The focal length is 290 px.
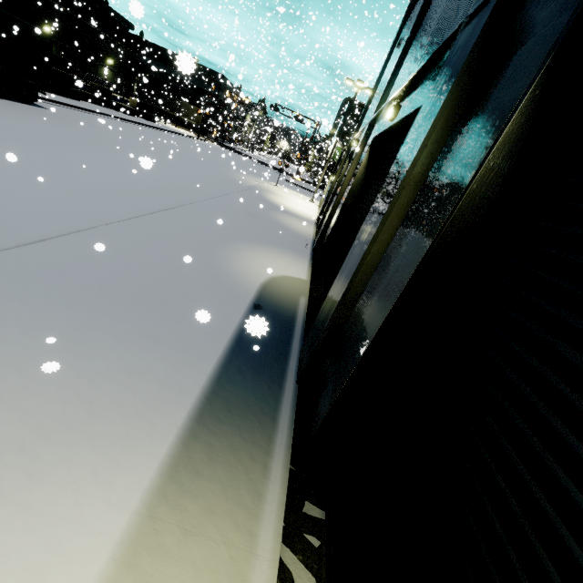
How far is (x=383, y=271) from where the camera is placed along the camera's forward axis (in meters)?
3.28

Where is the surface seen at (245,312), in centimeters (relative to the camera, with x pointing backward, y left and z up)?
(-566, 89, -42)

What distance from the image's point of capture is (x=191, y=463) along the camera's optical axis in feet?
9.34

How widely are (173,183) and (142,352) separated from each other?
12320 millimetres

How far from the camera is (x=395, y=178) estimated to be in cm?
353

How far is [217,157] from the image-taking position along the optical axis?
33.3 meters

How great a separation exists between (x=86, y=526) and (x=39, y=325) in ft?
8.14

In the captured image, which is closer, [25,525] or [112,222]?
[25,525]

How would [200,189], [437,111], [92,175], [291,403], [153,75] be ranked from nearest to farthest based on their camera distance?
1. [437,111]
2. [291,403]
3. [92,175]
4. [200,189]
5. [153,75]

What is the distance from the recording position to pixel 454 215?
2295 millimetres

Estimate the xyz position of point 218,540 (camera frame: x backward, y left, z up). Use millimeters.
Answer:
(-2389, 601, -2042)

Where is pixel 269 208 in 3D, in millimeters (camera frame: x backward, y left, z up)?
(-16422, 1257, 4696)

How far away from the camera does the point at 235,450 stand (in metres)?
3.13

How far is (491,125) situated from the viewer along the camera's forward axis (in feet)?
7.38

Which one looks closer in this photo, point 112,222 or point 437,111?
point 437,111

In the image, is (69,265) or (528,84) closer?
(528,84)

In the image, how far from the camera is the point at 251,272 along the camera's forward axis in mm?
7496

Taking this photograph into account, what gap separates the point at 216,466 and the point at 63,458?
131 cm

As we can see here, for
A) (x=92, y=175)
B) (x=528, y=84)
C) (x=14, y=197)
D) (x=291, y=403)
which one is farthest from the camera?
(x=92, y=175)

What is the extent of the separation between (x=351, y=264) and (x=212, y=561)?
335cm

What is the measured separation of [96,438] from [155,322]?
193 cm

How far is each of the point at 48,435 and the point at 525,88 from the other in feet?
15.3

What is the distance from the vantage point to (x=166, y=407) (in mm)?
3262
